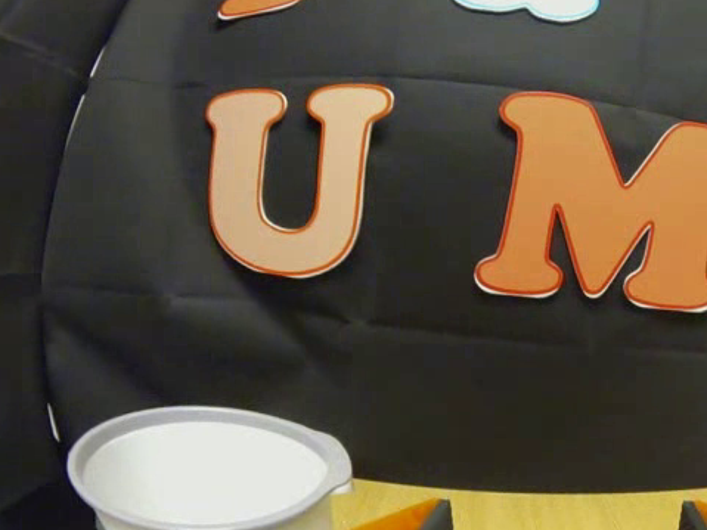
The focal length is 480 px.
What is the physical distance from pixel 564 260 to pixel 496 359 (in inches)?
7.39

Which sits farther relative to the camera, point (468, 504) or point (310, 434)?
point (468, 504)

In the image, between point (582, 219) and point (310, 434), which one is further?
point (582, 219)

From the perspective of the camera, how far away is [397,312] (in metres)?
0.664

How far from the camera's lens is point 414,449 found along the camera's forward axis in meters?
0.691

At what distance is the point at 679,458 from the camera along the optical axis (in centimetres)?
56.6

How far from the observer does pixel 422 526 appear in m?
0.128

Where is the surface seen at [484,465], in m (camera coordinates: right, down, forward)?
(0.183, 0.358, 0.662)

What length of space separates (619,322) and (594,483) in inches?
12.44

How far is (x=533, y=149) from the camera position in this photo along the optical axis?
1.921 ft

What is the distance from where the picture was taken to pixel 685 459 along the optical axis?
563 millimetres

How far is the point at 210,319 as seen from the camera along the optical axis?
2.444 feet

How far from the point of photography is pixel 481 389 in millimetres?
646

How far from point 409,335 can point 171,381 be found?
0.448m

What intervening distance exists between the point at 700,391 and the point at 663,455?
5.47 inches

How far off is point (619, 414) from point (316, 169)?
2.010 ft

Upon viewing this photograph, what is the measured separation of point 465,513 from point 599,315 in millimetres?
413

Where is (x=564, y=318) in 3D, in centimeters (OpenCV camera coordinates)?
(29.0, 8.4, 60.1)

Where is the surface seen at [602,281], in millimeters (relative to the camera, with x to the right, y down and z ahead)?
(330, 23, 564)

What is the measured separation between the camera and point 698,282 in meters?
0.527

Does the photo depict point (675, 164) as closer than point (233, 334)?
Yes
